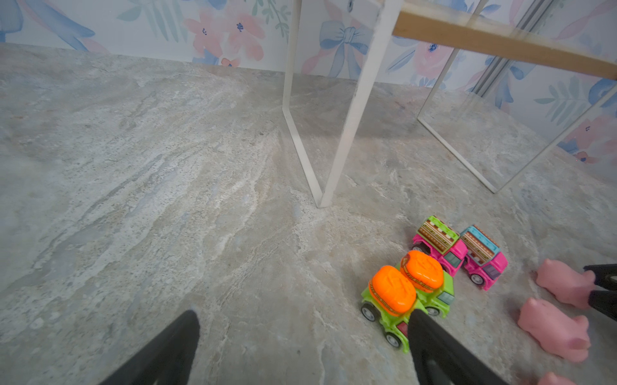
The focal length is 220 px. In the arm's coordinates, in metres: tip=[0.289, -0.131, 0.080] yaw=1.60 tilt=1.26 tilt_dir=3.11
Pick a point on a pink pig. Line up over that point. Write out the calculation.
Pink pig: at (560, 332)
Spot straight below the gripper: (283, 359)
Gap right in the picture ≈ 0.220 m
Gap up in the picture ≈ 0.018 m
Picture right, in the arm's axes = (cos(yaw), sin(yaw)) = (cos(1.60), sin(1.60)) = (-0.029, 1.000)
Picture up, in the arm's axes = (-sin(yaw), cos(yaw)) = (-1.000, -0.029)
Move = gap right × picture right + gap up × picture up = 0.220 × (-0.029, 1.000) + 0.018 × (-1.000, -0.029) = (-0.024, 0.219) m
Target = tip + move = (0.289, -0.131) + (-0.024, 0.219) = (0.265, 0.088) m
Distance to move = √((-0.024)² + 0.219²) = 0.220 m
Lined up already (within 0.02 m)? 0.220 ≥ 0.02, so no
